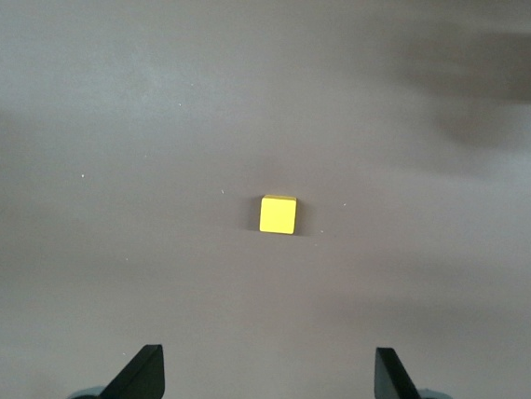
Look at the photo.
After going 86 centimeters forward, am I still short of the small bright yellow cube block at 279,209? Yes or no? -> no
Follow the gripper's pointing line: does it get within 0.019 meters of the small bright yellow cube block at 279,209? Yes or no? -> no
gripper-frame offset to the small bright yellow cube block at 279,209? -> left: 1.1 centimeters; up: 4.1 centimeters; forward: 36.3 centimeters
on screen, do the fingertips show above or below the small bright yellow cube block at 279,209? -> below
